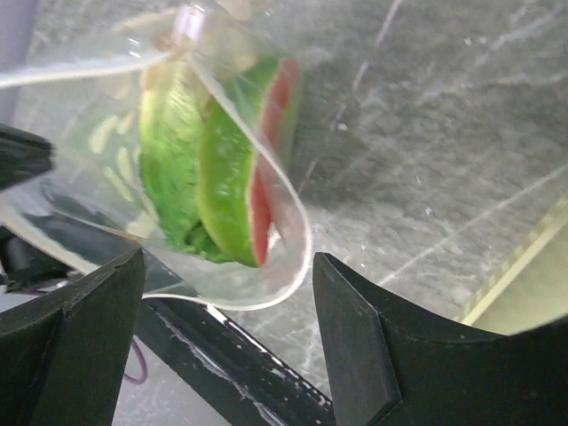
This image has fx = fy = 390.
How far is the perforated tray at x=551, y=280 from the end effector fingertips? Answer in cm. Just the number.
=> 29.7
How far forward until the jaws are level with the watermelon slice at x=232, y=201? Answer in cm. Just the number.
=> 6.9
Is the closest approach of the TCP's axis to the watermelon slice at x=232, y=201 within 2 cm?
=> no
